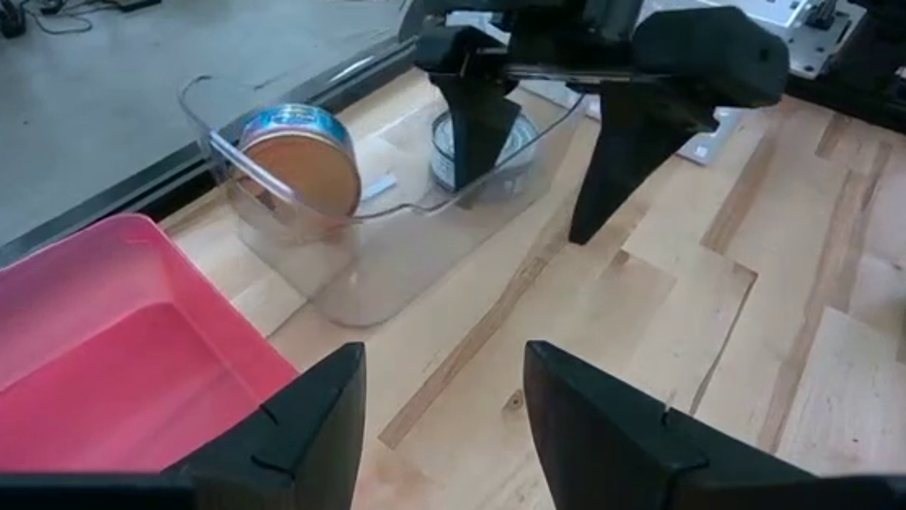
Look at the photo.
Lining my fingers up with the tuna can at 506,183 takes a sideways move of 5.8 cm to the right.
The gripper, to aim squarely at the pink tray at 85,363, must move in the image down.
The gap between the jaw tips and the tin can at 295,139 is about 19.9 cm.
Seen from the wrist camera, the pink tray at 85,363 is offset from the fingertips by 19.5 cm to the left.
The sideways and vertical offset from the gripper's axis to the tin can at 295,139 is 6.6 cm to the left and 2.4 cm up.
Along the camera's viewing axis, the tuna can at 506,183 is 34.7 cm out.
